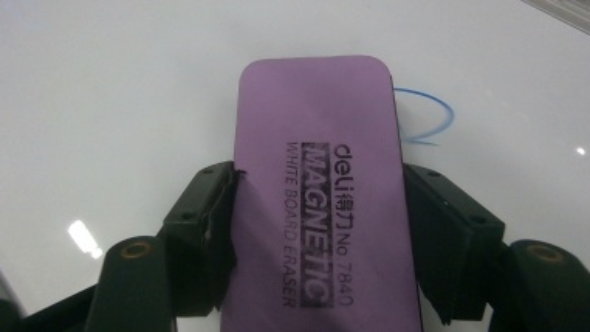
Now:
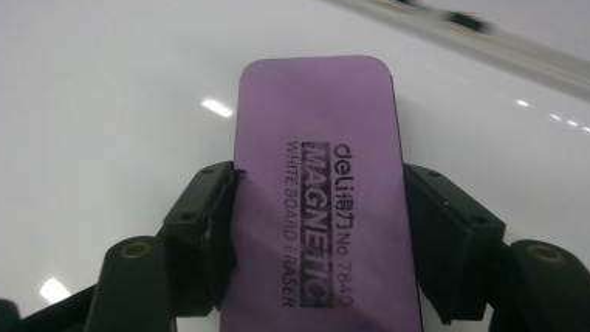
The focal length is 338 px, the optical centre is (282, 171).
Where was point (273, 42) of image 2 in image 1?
[416, 9]
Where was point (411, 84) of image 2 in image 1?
[554, 71]
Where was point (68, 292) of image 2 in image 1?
hidden
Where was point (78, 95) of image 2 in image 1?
[222, 25]
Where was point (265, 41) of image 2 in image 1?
[408, 6]
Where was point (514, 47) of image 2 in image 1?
out of view
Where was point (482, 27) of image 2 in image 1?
out of view
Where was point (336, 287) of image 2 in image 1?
moved
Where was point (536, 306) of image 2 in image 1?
on the gripper
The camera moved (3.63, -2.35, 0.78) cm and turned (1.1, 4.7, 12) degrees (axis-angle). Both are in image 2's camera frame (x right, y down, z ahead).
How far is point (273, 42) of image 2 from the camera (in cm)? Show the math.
Match in image 1: (416, 9)
Lens distortion: small
Corrected for the turn = (416, 9) rotated by (-1.1, -4.7, -12) degrees = (350, 0)
Parallax in x = 350 - 273 = 77 px
Pixels from centre = 350 - 282 = 68 px
Depth = (focal length × move right - pixels from centre × move ahead) / parallax = (338 × 3.63 - 68 × 0.78) / 77 = (1226.94 - 53.04) / 77 = 1173.9 / 77 = 15.2 cm
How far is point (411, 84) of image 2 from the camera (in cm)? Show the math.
Match in image 1: (554, 71)
Lens distortion: small
Corrected for the turn = (554, 71) rotated by (-1.1, -4.7, -12) degrees = (486, 35)
Parallax in x = 486 - 411 = 75 px
Pixels from centre = 486 - 282 = 204 px
Depth = (focal length × move right - pixels from centre × move ahead) / parallax = (338 × 3.63 - 204 × 0.78) / 75 = (1226.94 - 159.12) / 75 = 1067.82 / 75 = 14.2 cm
